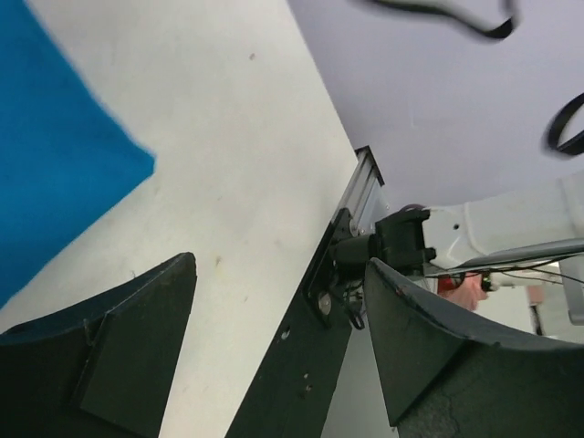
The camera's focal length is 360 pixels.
**Question:** How distant is the blue cloth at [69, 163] from the gripper fingertips?
1: 0.115 meters
2: 0.167 meters
**Answer:** 2

